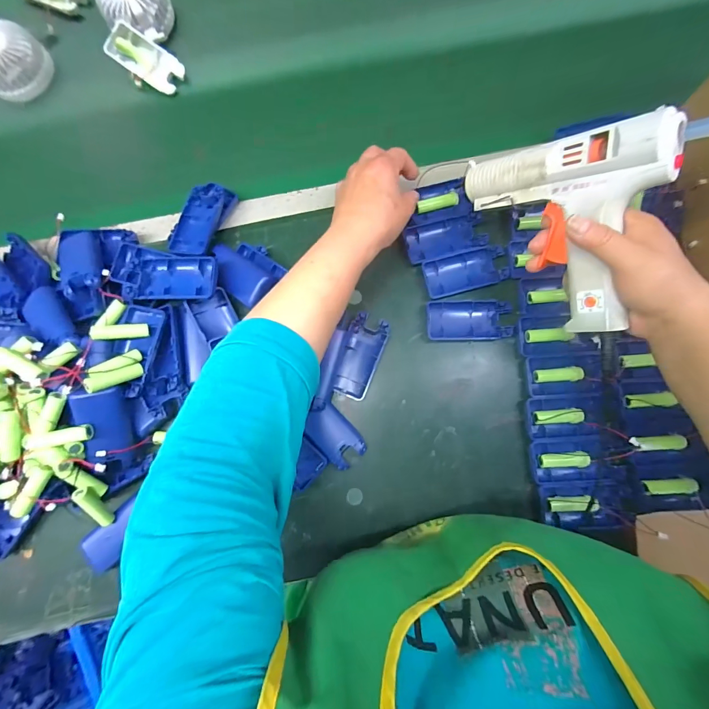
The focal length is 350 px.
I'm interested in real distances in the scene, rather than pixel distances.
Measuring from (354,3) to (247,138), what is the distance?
0.778 feet

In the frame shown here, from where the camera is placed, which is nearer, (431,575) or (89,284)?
(431,575)

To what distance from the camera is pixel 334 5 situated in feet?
1.642

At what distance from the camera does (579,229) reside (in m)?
0.280

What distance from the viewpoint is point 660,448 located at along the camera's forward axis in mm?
375

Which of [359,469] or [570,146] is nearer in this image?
[570,146]

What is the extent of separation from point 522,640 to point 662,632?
3.21 inches

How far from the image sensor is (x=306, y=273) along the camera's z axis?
0.288 m

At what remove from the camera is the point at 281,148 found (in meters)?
0.568

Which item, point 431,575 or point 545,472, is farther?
point 545,472

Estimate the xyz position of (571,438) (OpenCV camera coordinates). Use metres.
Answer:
(0.232, 0.089, 0.378)

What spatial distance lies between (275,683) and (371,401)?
0.266 m

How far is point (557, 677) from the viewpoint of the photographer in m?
0.195

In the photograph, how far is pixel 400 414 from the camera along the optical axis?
401 millimetres

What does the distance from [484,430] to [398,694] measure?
260 mm

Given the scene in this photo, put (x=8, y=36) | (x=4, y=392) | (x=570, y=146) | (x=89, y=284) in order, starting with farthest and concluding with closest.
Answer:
(x=8, y=36), (x=89, y=284), (x=4, y=392), (x=570, y=146)

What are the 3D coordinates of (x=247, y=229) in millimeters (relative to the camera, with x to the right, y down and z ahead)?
(-132, -155, 440)

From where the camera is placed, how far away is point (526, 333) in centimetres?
39.9

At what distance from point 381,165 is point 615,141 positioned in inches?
7.19

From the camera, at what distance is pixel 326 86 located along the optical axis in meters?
0.533

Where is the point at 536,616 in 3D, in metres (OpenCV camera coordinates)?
(0.114, 0.164, 0.222)

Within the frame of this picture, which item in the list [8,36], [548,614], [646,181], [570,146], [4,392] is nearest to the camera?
[548,614]

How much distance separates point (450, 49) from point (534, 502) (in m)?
0.592
